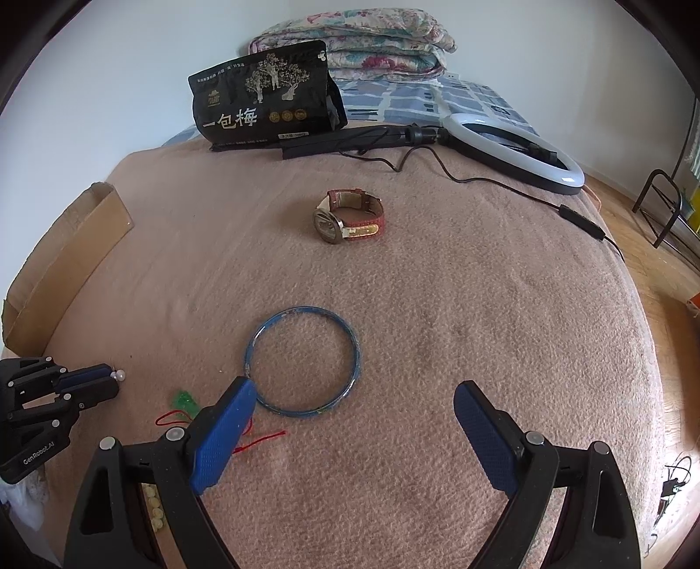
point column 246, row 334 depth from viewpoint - 0.168 meters
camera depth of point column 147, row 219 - 0.264 meters
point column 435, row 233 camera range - 0.215 meters
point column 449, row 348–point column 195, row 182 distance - 0.368 meters
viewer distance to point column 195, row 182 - 0.301 meters
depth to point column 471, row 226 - 0.219 meters
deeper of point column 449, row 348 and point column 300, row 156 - point column 300, row 156
